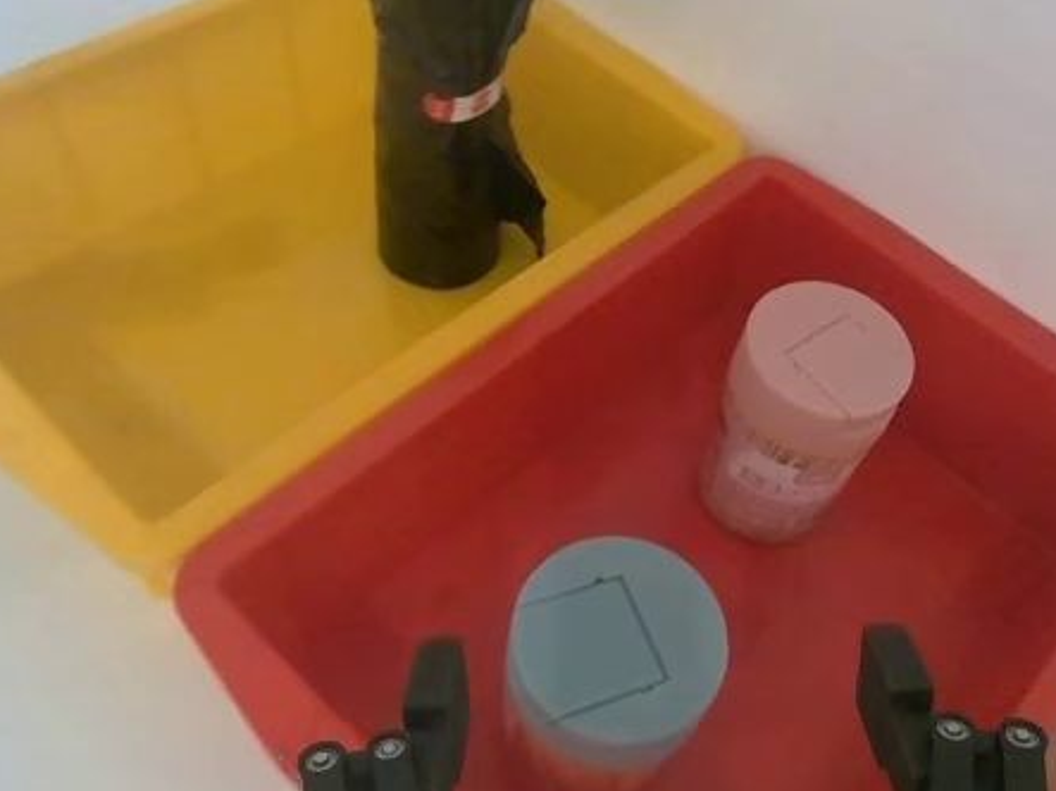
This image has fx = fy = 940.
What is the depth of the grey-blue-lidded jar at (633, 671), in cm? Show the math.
True size: about 4.7 cm
Opposite edges: (508, 671), (725, 671)
Apparent size = 725 - 508 = 217 px
Distance = focal length * true size / apparent size = 940 * 4.7 / 217 = 20.4 cm
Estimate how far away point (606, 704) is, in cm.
19.9
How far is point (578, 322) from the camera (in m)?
0.278
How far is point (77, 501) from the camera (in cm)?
22.3
